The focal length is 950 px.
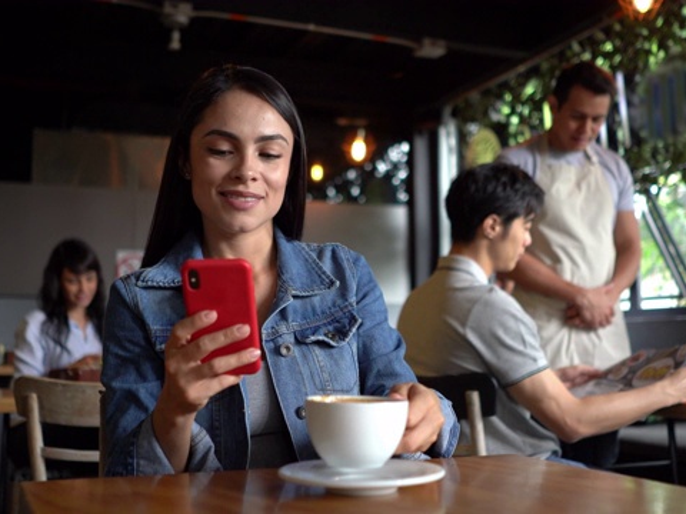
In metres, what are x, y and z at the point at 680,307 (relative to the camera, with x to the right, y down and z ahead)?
(2.03, 0.30, 5.69)

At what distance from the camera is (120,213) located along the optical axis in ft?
22.1

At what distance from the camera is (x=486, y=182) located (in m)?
2.71

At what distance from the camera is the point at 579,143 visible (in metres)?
3.53

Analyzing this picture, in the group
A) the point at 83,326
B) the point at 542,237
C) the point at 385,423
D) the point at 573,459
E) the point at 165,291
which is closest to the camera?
the point at 385,423

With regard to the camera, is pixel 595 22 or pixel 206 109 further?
pixel 595 22

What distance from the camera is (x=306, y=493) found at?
39.6 inches

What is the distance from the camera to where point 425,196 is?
7.73m

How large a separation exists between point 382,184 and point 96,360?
3973 mm

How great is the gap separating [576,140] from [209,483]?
8.97ft

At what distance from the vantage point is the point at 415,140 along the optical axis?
7.78 meters

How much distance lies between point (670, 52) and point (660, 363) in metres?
2.86

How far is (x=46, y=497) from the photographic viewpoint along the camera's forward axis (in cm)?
100

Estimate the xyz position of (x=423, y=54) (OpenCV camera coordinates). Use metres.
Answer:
(0.53, -1.33, 6.26)

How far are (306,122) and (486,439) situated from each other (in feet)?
16.9

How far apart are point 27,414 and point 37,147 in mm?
4121

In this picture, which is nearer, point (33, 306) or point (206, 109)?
point (206, 109)

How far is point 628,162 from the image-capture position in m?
5.46

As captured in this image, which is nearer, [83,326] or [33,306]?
[83,326]

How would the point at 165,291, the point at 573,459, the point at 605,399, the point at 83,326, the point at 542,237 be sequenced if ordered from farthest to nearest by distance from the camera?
1. the point at 83,326
2. the point at 542,237
3. the point at 573,459
4. the point at 605,399
5. the point at 165,291

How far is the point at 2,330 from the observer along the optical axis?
6.31 meters

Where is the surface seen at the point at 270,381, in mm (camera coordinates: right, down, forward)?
(-110, 191, 1461)

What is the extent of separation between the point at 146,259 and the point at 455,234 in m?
1.30
